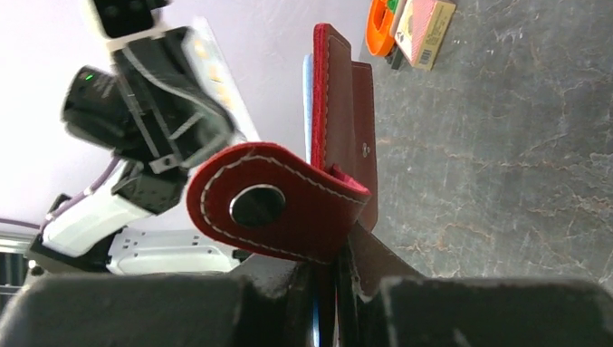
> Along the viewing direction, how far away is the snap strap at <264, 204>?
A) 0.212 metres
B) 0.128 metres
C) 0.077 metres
C)
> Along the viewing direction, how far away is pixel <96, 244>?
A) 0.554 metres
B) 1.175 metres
A)
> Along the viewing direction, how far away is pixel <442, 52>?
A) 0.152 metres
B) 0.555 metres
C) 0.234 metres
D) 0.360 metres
D)
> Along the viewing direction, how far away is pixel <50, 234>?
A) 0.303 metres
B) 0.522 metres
B)
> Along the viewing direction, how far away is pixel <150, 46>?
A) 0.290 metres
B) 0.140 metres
A)
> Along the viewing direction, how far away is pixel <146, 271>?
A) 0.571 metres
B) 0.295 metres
A)
